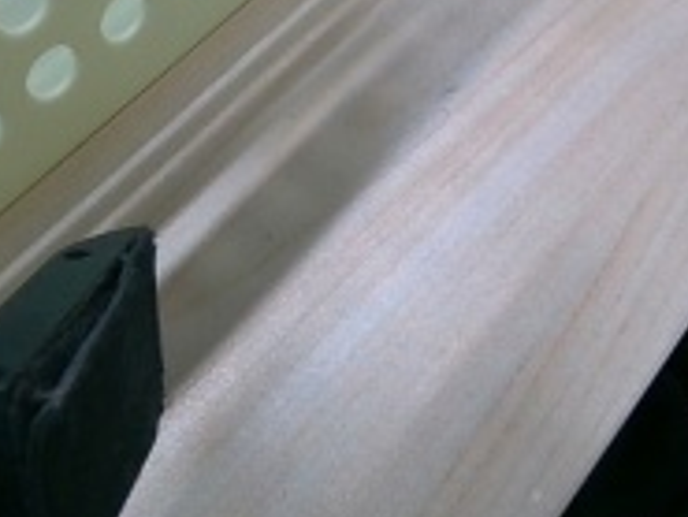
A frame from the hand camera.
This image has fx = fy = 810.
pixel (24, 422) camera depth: 66 millimetres
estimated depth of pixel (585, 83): 152 millimetres
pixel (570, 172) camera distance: 144 millimetres
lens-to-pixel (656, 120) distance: 149 millimetres
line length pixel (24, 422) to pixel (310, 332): 68 millimetres
